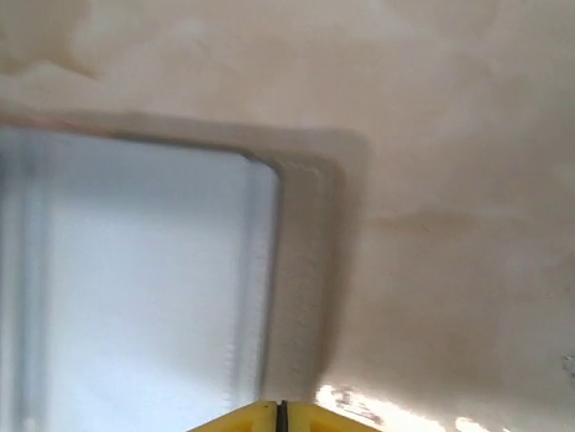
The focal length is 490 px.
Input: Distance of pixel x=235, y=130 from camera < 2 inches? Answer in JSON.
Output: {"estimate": false}
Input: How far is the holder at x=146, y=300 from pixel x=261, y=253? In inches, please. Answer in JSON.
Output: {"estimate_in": 1.3}
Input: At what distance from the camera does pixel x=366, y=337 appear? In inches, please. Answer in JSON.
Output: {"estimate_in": 4.4}
